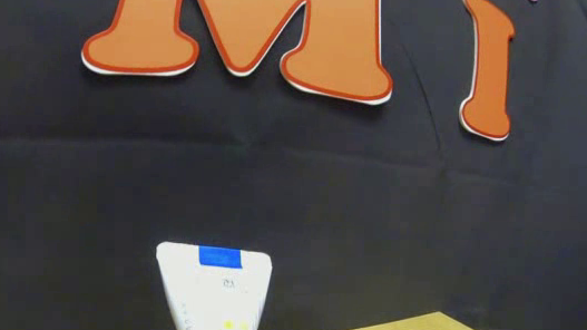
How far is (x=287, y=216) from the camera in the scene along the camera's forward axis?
1.439 feet

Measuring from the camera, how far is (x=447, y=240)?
0.558 m

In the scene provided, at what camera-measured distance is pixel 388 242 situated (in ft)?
1.679

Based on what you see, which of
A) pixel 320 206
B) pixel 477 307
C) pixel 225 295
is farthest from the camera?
pixel 477 307

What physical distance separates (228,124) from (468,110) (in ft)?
1.324

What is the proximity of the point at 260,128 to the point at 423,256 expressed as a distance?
0.353 metres

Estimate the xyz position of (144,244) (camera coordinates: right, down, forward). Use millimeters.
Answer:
(-168, 99, 367)

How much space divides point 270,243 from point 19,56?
39.4 centimetres

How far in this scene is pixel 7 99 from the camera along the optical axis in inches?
11.38

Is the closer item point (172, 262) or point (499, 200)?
point (172, 262)

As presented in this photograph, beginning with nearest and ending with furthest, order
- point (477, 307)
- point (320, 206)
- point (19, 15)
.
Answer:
point (19, 15) < point (320, 206) < point (477, 307)

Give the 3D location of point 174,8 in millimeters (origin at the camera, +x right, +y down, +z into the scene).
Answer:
(-120, -210, 357)

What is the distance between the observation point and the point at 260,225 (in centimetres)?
42.4

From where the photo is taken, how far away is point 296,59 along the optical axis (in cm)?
42.1

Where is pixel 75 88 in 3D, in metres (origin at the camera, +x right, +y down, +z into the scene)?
(-0.222, -0.105, 0.322)

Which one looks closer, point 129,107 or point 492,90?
point 129,107

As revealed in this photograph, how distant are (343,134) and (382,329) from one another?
0.373m

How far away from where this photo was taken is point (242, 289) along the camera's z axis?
137 mm

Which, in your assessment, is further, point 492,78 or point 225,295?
point 492,78

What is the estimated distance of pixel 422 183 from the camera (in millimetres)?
522

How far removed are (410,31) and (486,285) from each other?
1.846ft

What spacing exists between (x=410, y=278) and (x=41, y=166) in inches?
22.05

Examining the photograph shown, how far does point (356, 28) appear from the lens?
45.3cm
